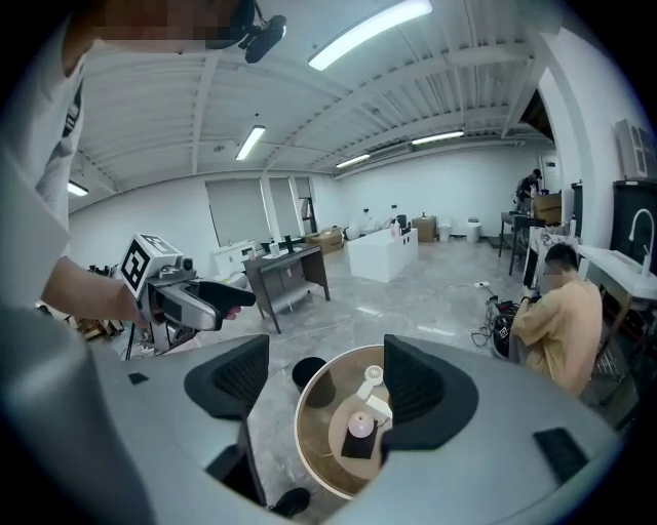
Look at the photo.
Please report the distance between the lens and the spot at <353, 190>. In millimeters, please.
Around 5959mm.
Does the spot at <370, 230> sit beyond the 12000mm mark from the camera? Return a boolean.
False
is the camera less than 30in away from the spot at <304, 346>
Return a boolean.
False
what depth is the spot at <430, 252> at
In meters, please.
Around 3.118m.
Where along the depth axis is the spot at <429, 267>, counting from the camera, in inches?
Around 94.9in.
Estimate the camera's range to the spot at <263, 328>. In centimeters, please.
Around 161.7cm.
